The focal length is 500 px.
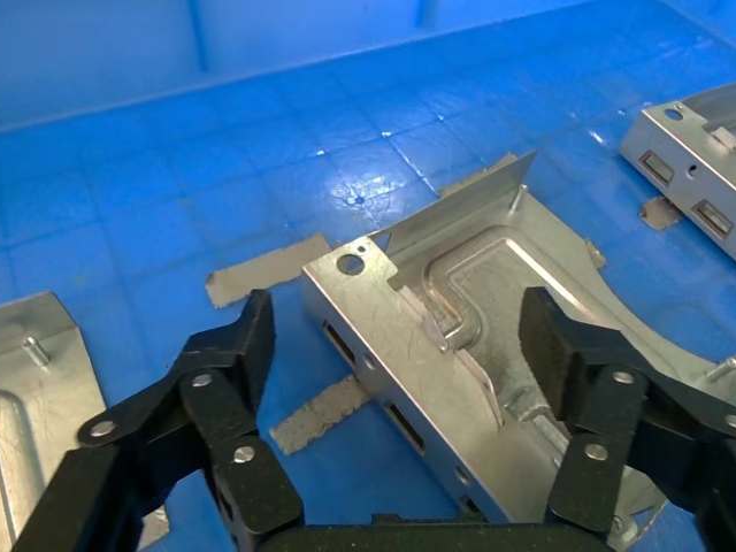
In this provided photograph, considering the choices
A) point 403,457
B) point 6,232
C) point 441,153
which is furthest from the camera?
point 441,153

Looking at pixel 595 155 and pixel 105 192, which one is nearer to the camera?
pixel 105 192

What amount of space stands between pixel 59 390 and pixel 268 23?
33.5cm

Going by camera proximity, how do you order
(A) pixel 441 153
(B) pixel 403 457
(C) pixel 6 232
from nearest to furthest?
1. (B) pixel 403 457
2. (C) pixel 6 232
3. (A) pixel 441 153

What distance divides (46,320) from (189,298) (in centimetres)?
7.9

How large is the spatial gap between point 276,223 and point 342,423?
152 millimetres

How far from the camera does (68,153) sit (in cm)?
38.1

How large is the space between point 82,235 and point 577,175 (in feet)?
1.260

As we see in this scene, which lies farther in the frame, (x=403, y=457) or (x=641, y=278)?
(x=641, y=278)

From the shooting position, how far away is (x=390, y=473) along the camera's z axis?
268 millimetres

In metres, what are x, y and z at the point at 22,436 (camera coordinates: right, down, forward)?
(-0.182, 0.085, 0.258)

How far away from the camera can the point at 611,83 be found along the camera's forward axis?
1.676 feet

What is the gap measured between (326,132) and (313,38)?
0.356 ft

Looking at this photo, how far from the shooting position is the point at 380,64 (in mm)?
491

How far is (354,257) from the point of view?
28.6 cm

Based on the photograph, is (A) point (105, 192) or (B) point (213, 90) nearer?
(A) point (105, 192)

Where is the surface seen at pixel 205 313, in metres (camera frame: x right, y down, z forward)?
(-0.101, 0.023, 0.309)

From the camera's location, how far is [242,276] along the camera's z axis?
1.072 ft

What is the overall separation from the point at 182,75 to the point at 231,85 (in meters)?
0.043

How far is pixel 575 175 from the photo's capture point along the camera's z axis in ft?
1.382

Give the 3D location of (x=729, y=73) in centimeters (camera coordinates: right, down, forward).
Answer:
(39.2, -22.0, 54.5)

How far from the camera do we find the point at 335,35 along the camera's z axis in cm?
47.2

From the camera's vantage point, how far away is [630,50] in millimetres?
554
